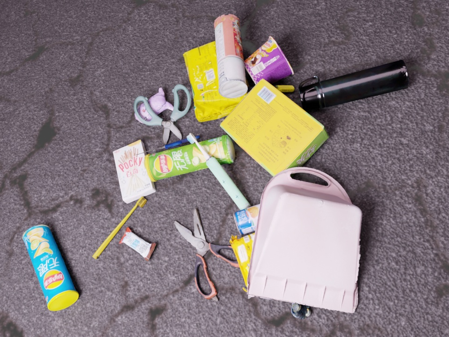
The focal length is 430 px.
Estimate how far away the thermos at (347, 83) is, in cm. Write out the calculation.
Opposite edges: (299, 96), (407, 70)
Physical size across the view ≈ 26.3 cm
Size in pixels = √((407 − 299)² + (96 − 70)²) = 111 px
Distance = focal length × physical size ÷ size in pixels = 430 × 26.3 ÷ 111 = 101.9 cm
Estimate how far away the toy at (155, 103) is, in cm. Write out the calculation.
Opposite edges: (139, 114), (165, 98)
Physical size across the view ≈ 8.6 cm
Size in pixels = √((165 − 139)² + (114 − 98)²) = 31 px
Distance = focal length × physical size ÷ size in pixels = 430 × 8.6 ÷ 31 = 119.3 cm
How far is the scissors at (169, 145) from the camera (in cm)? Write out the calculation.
Opposite edges: (146, 154), (200, 136)
Physical size across the view ≈ 14.4 cm
Size in pixels = √((200 − 146)² + (154 − 136)²) = 57 px
Distance = focal length × physical size ÷ size in pixels = 430 × 14.4 ÷ 57 = 108.6 cm
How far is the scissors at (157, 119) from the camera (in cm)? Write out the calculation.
Opposite edges: (179, 84), (179, 139)
Physical size across the view ≈ 14.8 cm
Size in pixels = 139 − 84 = 55 px
Distance = focal length × physical size ÷ size in pixels = 430 × 14.8 ÷ 55 = 115.7 cm
